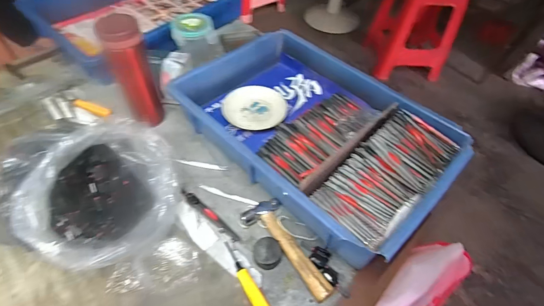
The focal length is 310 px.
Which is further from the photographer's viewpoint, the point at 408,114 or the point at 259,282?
the point at 408,114

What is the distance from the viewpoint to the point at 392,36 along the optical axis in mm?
1697

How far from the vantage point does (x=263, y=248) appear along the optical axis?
41.8 cm

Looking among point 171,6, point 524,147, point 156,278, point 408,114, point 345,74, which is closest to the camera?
point 156,278

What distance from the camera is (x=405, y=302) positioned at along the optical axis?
0.810m

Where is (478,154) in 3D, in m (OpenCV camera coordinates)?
(1.011, 0.005, 1.530)

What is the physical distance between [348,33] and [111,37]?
1826 millimetres

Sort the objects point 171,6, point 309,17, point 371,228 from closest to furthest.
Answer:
point 371,228 < point 171,6 < point 309,17

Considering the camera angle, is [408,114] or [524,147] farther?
[524,147]

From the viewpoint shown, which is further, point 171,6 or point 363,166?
point 171,6

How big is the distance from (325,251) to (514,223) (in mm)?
1169

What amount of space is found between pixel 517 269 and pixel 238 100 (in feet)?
3.713

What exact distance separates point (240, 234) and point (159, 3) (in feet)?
2.297

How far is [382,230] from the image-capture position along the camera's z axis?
0.451 m

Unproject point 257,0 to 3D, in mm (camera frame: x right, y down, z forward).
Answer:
(-100, -1042, 2126)

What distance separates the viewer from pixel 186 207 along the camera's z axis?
460 millimetres

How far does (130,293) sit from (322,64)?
0.517m

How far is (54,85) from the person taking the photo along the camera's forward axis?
0.619 m

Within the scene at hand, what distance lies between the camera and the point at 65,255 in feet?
1.124

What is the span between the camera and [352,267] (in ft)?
1.362

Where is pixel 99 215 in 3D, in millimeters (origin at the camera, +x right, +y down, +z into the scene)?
(-232, 84, 420)

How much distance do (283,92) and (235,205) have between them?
11.03 inches

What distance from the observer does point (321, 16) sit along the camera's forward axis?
2115mm
